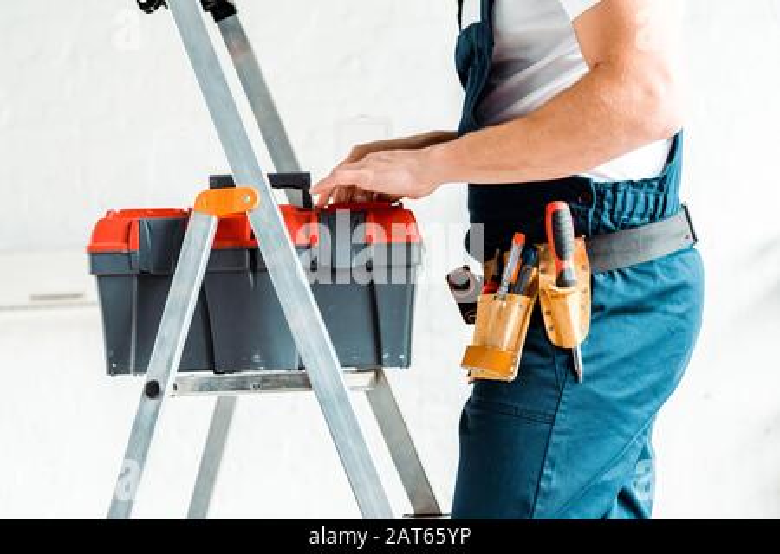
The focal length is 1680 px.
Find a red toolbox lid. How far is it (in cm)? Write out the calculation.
Location: (240, 227)
Opposite edges: (94, 231), (416, 224)
Size in pixels = sqrt((416 - 94)^2 + (231 - 224)^2) = 322 px
True size: about 39.6 cm
Distance = focal length * true size / size in pixels = 1680 * 39.6 / 322 = 206.6 cm
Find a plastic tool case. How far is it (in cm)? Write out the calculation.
Location: (245, 293)
Opposite edges: (99, 293), (415, 279)
Size in pixels = sqrt((415 - 99)^2 + (293 - 279)^2) = 316 px
True size: about 39.1 cm
Distance = focal length * true size / size in pixels = 1680 * 39.1 / 316 = 207.9 cm
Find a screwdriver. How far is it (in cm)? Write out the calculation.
Location: (564, 258)
Opposite edges: (557, 203), (579, 381)
Size in pixels = sqrt((579 - 557)^2 + (381 - 203)^2) = 179 px
True size: about 20.9 cm
Distance = focal length * true size / size in pixels = 1680 * 20.9 / 179 = 196.2 cm
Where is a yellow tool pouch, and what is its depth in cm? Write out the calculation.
Location: (517, 319)
Opposite edges: (467, 369), (590, 269)
Size in pixels = sqrt((590 - 467)^2 + (369 - 269)^2) = 159 px
True size: about 18.9 cm
Distance = focal length * true size / size in pixels = 1680 * 18.9 / 159 = 199.7 cm
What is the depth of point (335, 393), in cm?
200.5
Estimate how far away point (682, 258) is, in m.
2.050
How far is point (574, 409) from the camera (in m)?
1.984
